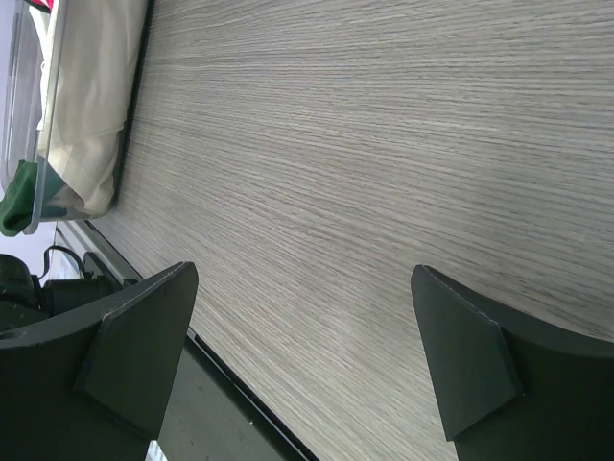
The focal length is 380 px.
- How far do I need to slide sideways to line up with the white cloth seen at 103,29 in inches? Tell me briefly.
- Roughly 8.3 inches left for the white cloth seen at 103,29.
- From the camera, how far is the white cloth seen at 103,29 in inches? Tell me briefly.
- 15.0 inches.
